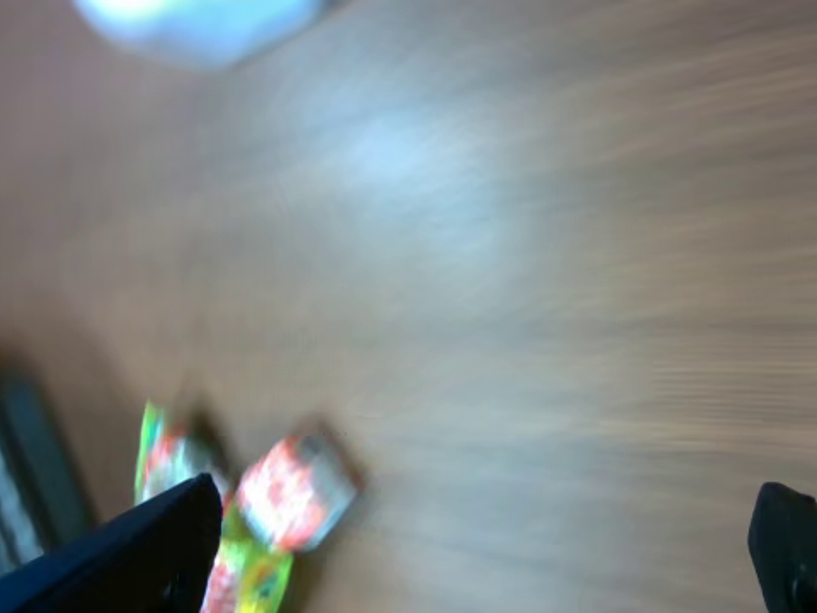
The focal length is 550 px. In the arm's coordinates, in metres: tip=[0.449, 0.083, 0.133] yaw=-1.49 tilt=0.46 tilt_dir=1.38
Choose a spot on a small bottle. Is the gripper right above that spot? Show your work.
Small bottle: at (196, 33)
Spot straight below the gripper: (647, 292)
Gap right in the picture ≈ -0.203 m
Gap up in the picture ≈ 0.105 m
Picture right, in the arm's axes = (cos(yaw), sin(yaw)) = (cos(-1.49), sin(-1.49)) = (0.081, -0.997)
Picture up, in the arm's axes = (-sin(yaw), cos(yaw)) = (0.997, 0.081)
Move = gap right · picture right + gap up · picture up = -0.203 · (0.081, -0.997) + 0.105 · (0.997, 0.081) = (0.088, 0.211) m
Target = tip + move = (0.449, 0.083) + (0.088, 0.211) = (0.537, 0.294) m
Distance to move = √(0.088² + 0.211²) = 0.229 m
Lined up (within 0.02 m)? 0.229 ≥ 0.02, so no
